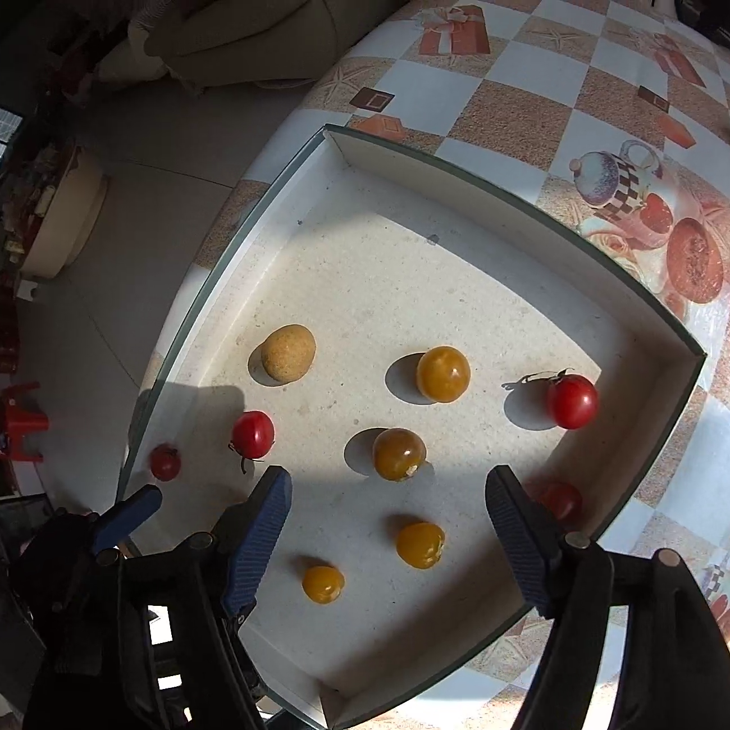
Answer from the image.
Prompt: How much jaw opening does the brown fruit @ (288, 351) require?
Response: Roughly 2.6 centimetres.

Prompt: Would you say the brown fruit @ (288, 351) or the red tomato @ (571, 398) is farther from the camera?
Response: The brown fruit is the farther one.

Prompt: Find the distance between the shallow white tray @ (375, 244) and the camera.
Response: It's 16.5 centimetres away.

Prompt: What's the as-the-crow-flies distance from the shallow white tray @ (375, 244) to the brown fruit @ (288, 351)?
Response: Looks like 7.0 centimetres.

